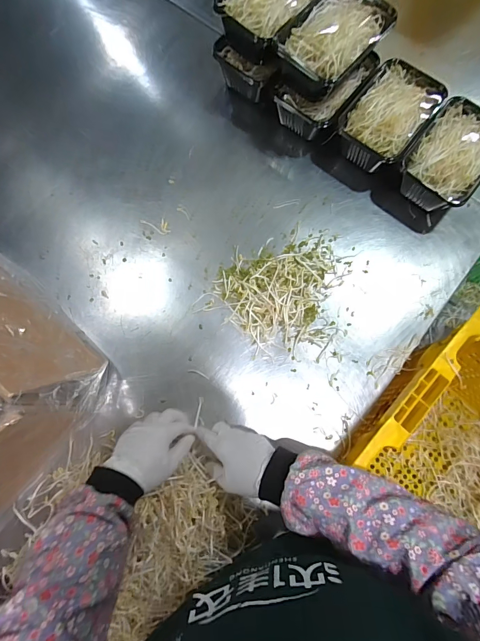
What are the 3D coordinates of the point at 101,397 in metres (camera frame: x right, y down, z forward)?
(-0.214, 0.120, 0.544)

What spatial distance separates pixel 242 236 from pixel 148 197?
7.18 inches

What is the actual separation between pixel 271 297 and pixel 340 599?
1.277 feet

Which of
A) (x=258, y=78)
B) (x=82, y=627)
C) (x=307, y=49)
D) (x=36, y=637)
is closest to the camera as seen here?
(x=36, y=637)

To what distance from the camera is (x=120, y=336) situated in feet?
1.89

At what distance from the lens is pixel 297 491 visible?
0.39m

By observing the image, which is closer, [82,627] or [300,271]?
[82,627]

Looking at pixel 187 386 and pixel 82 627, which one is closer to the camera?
pixel 82 627

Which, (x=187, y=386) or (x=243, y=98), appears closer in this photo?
(x=187, y=386)

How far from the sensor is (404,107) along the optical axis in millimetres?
598

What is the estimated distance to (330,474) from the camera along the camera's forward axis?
0.39m

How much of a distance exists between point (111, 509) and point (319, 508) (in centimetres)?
21.9

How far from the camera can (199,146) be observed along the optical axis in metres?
0.65

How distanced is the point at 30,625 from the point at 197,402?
0.31 meters

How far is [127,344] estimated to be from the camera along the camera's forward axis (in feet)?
1.88

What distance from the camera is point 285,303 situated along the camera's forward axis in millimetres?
565

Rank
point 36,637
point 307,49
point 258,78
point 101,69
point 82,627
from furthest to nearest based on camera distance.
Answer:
1. point 101,69
2. point 258,78
3. point 307,49
4. point 82,627
5. point 36,637

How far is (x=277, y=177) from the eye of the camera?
2.106 ft

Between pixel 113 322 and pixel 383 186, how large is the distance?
20.46 inches

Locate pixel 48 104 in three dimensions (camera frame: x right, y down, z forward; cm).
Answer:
(-36.4, -40.8, 69.0)

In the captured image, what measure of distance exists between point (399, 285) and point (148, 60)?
2.066 ft

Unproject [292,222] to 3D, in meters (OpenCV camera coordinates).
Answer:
(0.089, -0.166, 0.617)

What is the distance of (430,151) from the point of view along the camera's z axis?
0.58 meters
